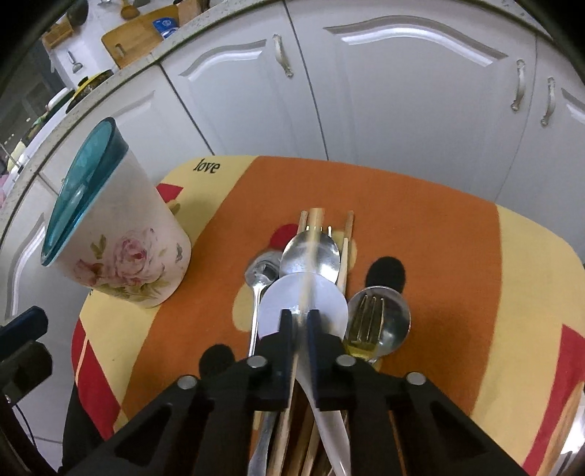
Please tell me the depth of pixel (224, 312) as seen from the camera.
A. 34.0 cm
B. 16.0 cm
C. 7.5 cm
B
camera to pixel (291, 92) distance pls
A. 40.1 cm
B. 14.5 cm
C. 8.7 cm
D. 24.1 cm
A
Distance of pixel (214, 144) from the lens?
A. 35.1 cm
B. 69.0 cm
B
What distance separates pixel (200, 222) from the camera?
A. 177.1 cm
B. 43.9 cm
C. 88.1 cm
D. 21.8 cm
D
